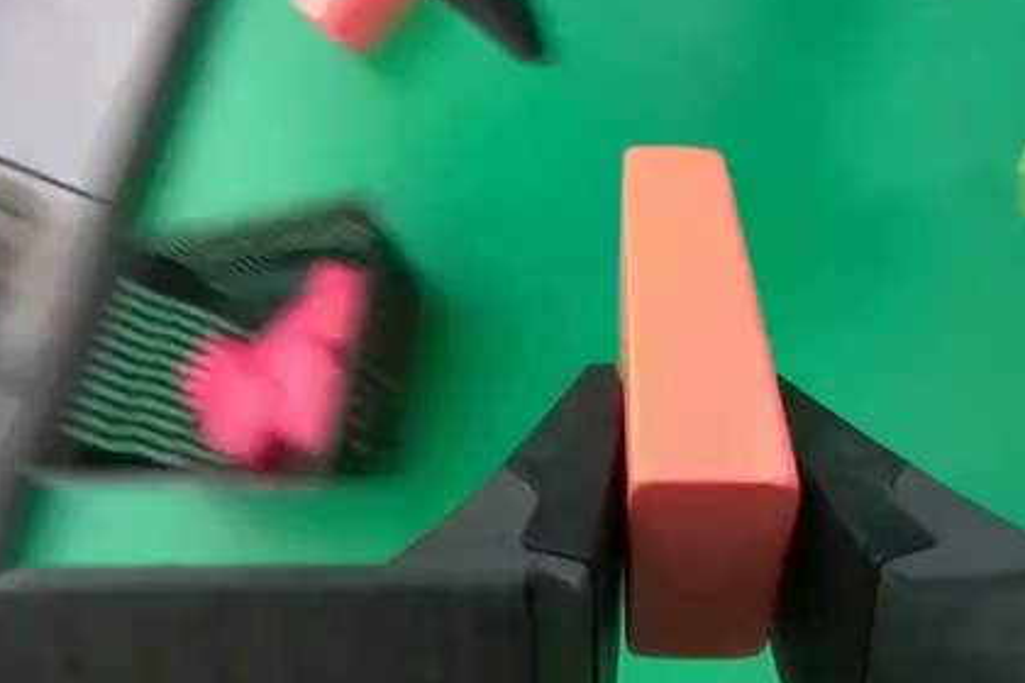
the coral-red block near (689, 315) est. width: 0.016 meters
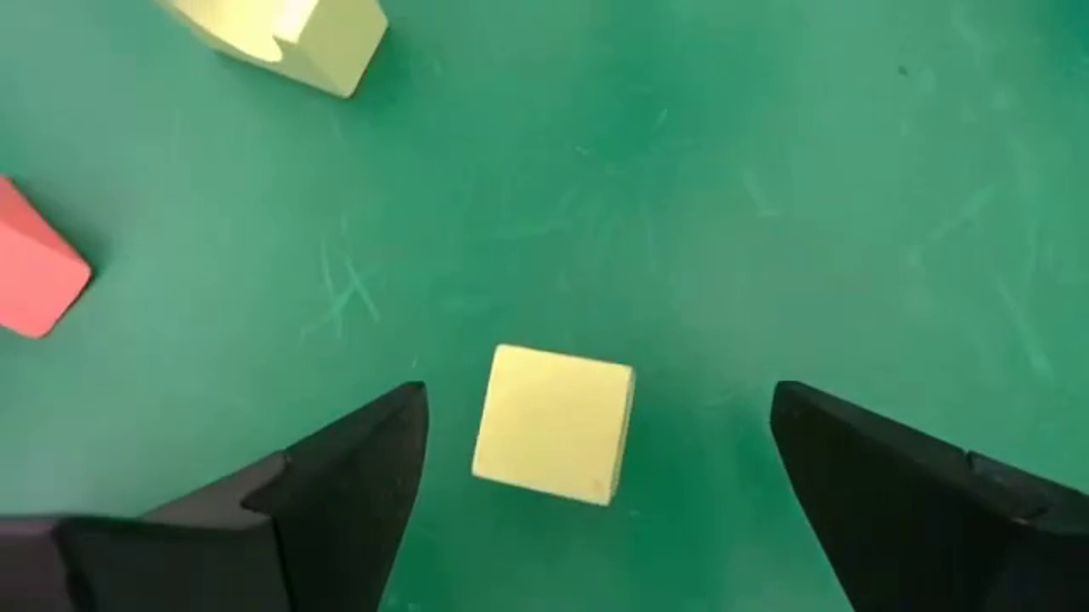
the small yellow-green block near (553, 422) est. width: 0.033 meters
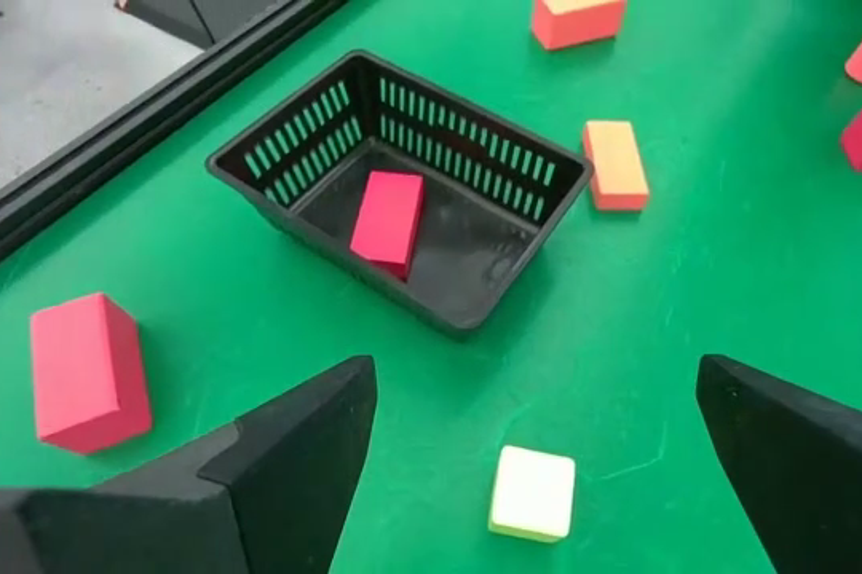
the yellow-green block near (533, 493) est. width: 0.032 meters
